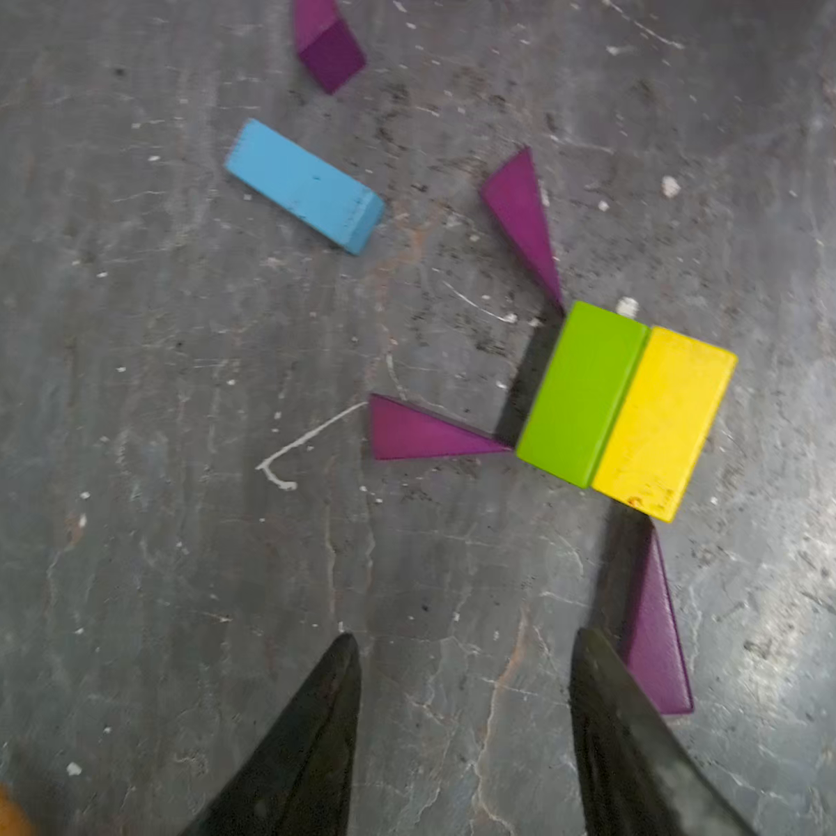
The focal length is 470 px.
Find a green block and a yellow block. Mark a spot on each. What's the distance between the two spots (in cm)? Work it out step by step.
Green block: at (602, 341), depth ≈ 16.8 cm
Yellow block: at (681, 378), depth ≈ 16.0 cm
Offset across the image ≈ 2.8 cm
Depth offset = 16.8 − 16.0 = 0.8 cm
Distance = √(offset across the image² + depth offset²) = √(2.8² + 0.8²) = 2.9 cm
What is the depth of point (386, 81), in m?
0.235
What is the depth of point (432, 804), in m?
0.204
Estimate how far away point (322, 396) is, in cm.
23.3
